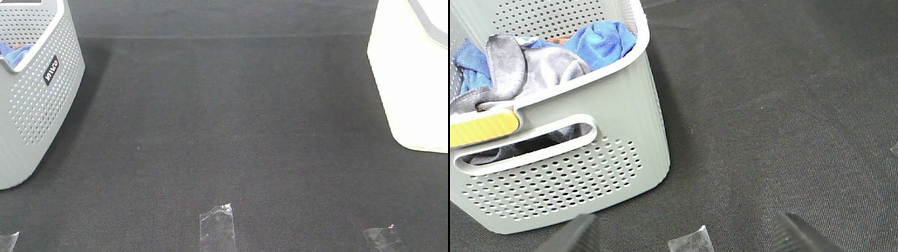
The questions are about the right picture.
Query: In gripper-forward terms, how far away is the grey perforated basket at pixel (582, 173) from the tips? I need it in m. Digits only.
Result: 0.235
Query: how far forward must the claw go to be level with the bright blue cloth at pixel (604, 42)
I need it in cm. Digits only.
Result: 42.6
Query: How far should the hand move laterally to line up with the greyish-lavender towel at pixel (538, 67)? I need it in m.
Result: 0.190 left
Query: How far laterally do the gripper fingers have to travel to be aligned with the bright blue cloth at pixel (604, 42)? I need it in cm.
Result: 10.5 left
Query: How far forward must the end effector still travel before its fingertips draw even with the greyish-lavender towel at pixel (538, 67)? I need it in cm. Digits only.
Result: 39.7
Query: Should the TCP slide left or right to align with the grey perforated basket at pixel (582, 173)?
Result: left
